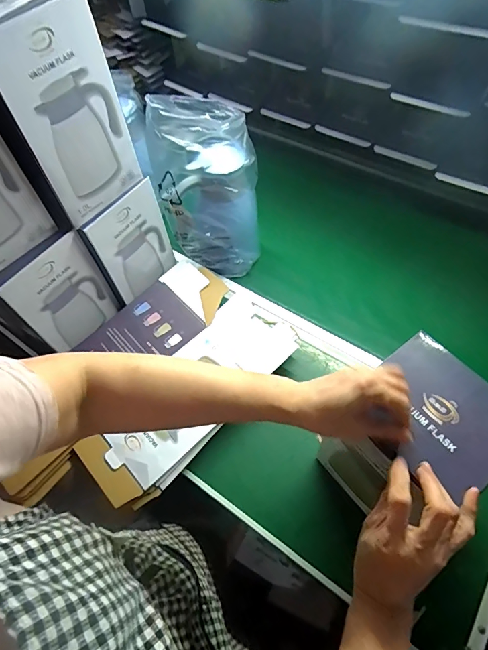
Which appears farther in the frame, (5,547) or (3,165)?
(3,165)

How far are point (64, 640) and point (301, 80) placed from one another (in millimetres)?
1111

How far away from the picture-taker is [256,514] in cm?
63.3

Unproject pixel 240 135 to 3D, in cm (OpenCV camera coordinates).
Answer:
(-0.5, -34.5, 70.0)

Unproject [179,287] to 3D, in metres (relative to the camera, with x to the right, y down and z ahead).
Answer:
(-0.132, -0.077, 0.787)

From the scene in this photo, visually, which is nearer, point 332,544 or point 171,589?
point 171,589

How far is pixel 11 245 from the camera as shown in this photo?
22.32 inches

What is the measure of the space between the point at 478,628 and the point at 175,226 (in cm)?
81.6

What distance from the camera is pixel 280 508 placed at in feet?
2.067

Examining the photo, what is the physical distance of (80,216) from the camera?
60.1 centimetres

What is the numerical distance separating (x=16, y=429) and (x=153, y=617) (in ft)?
0.561

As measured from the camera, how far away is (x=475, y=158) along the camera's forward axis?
2.655 ft

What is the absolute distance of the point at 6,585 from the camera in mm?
205

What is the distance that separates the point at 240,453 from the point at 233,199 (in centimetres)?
47.7

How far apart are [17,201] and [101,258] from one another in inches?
6.66

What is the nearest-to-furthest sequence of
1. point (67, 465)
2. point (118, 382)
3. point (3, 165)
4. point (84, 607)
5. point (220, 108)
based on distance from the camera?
point (84, 607) < point (118, 382) < point (3, 165) < point (67, 465) < point (220, 108)

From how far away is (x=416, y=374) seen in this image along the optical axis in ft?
1.428

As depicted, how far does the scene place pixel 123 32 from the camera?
1.077 m

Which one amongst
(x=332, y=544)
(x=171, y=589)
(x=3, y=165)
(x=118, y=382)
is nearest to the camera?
(x=118, y=382)

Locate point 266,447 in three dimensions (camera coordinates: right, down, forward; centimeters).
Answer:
(3.9, 21.1, 66.5)

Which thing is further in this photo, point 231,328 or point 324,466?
point 231,328

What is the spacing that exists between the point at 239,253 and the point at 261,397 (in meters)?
0.512

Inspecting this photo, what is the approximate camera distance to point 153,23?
1027 mm
